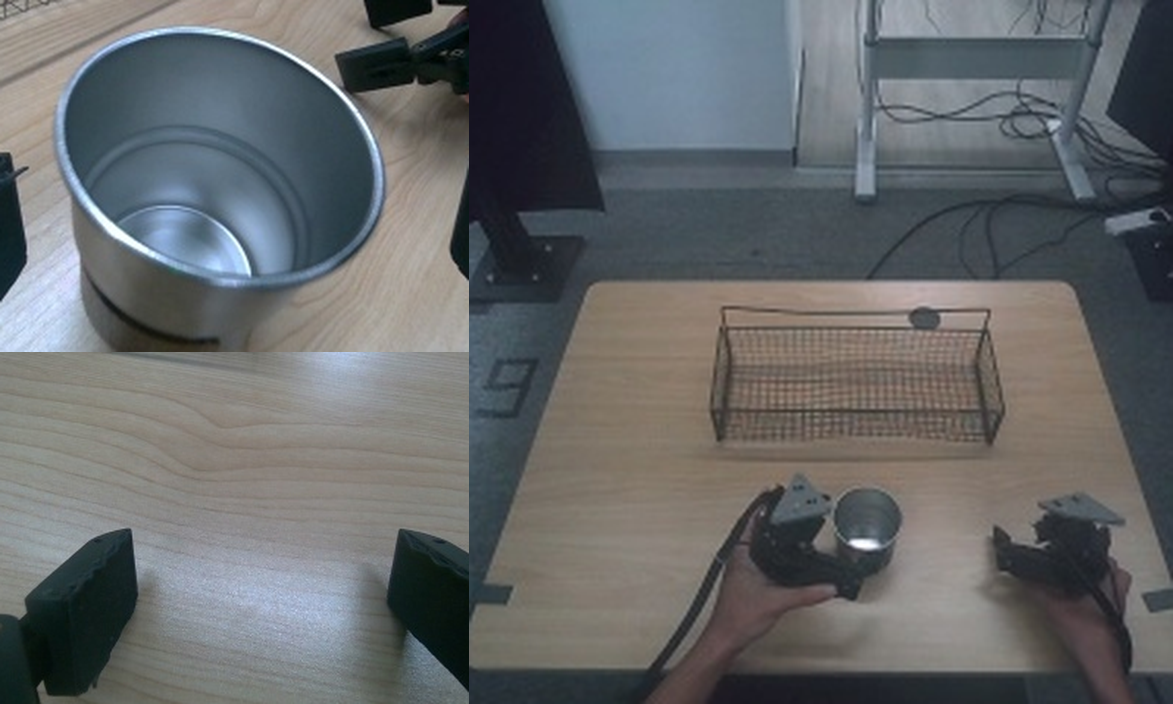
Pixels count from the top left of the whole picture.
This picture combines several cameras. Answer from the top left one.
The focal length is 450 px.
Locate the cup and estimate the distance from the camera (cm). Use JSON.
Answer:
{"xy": [217, 186], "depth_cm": 16.5}

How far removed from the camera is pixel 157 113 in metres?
0.143

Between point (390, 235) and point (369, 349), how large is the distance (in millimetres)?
57

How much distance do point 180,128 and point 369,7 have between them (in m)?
0.219

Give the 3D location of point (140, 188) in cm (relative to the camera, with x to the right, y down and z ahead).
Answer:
(-3.4, 0.4, 16.1)

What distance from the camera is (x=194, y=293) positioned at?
8.8 centimetres

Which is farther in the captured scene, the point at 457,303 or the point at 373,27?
the point at 373,27

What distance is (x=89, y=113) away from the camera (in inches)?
4.53

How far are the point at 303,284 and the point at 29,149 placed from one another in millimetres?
146

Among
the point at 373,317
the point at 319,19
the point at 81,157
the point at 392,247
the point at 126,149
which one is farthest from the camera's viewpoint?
the point at 319,19

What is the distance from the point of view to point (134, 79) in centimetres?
12.7

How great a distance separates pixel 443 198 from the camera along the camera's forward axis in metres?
0.237

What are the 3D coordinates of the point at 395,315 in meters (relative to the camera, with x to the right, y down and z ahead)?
(0.066, 0.058, 0.187)

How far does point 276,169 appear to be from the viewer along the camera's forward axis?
0.152 metres

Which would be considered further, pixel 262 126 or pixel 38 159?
pixel 38 159

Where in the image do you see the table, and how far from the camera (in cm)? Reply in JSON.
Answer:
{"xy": [410, 340], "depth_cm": 18.2}

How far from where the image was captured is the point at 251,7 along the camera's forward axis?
299 millimetres

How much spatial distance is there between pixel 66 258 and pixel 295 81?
10.5 cm

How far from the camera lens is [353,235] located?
0.332ft
